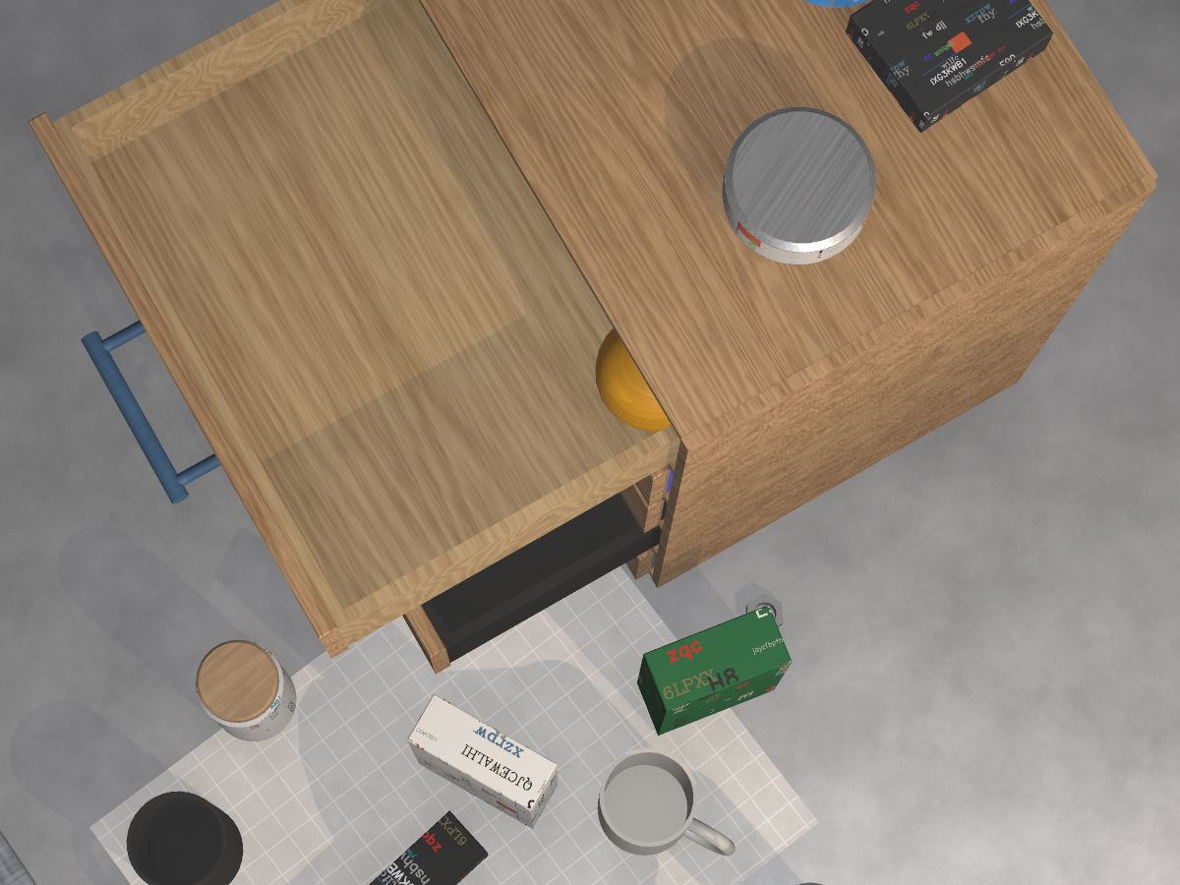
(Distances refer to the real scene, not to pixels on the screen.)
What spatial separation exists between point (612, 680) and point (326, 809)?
226 mm

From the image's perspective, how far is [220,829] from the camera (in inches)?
81.09

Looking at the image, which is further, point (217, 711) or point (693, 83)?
point (217, 711)

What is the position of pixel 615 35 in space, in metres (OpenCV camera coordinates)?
(0.014, -0.235, 1.654)

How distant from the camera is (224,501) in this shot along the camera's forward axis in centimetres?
211.3

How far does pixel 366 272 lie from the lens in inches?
67.88

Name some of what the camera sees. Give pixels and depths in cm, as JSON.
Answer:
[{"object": "can", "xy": [798, 185], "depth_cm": 160.1}, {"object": "mug", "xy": [653, 804], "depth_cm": 206.7}]

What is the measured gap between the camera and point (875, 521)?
83.27 inches

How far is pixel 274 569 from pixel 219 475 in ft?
0.270

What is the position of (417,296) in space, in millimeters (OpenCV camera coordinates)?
(-104, -88, 1722)

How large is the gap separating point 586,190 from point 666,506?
29.5 centimetres

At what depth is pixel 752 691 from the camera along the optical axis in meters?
2.031

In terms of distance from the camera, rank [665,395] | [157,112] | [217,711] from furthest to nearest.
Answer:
[217,711], [157,112], [665,395]

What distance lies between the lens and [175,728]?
207.9 cm

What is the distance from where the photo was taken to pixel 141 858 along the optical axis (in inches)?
78.66

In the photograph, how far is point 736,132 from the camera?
1643 mm

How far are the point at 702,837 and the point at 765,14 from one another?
24.19 inches

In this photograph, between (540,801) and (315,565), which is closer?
(315,565)
